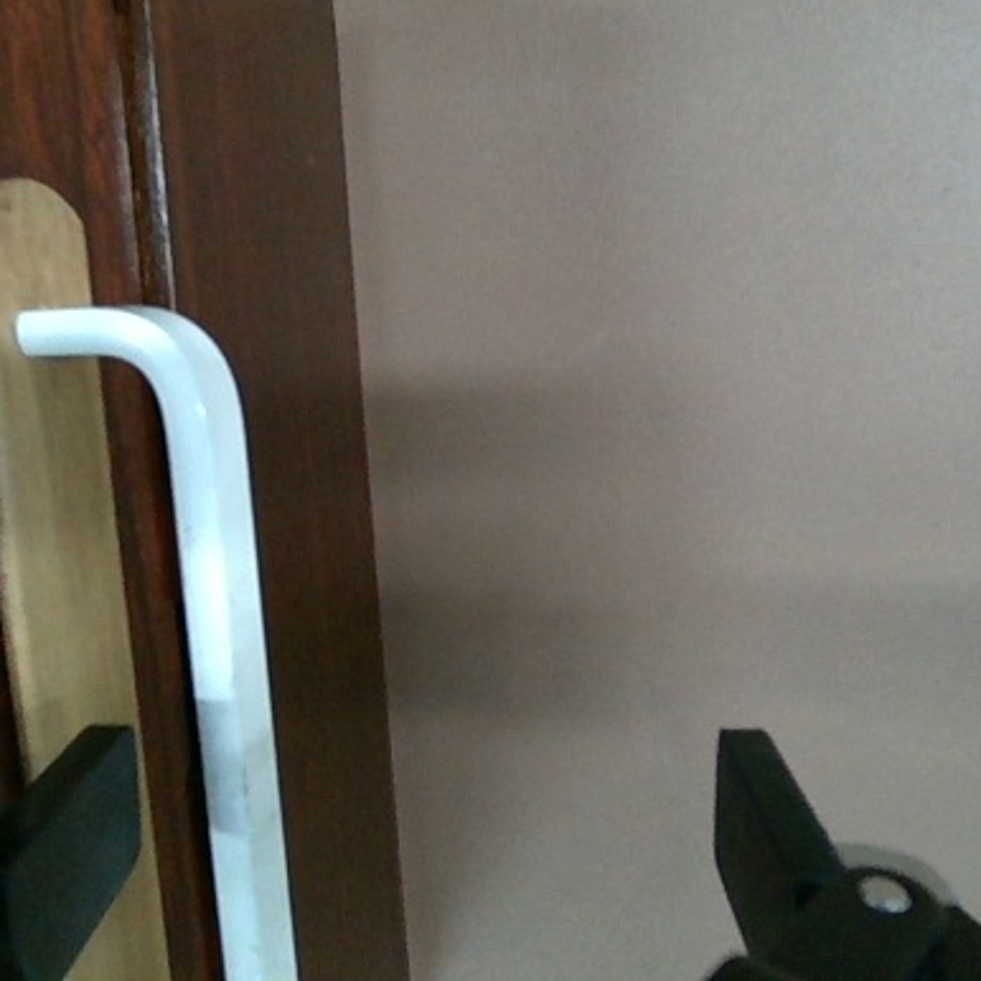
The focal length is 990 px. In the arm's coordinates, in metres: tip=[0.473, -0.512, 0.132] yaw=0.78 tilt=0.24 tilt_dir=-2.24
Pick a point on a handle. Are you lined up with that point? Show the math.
Handle: pixel (166, 346)
Where the gripper would land: (563, 555)
Offset right in the picture ≈ -0.036 m
Offset up in the picture ≈ 0.073 m
Picture right, in the arm's axes = (cos(yaw), sin(yaw)) = (cos(0.78), sin(0.78)) = (0.711, 0.703)
Picture up, in the arm's axes = (-sin(yaw), cos(yaw)) = (-0.703, 0.711)
Move = offset right × picture right + offset up × picture up = -0.036 × (0.711, 0.703) + 0.073 × (-0.703, 0.711) = (-0.077, 0.027) m
Target = tip + move = (0.473, -0.512) + (-0.077, 0.027) = (0.396, -0.485) m
Length of the move = √((-0.077)² + 0.027²) = 0.082 m
Lined up (within 0.02 m)? 0.082 ≥ 0.02, so no
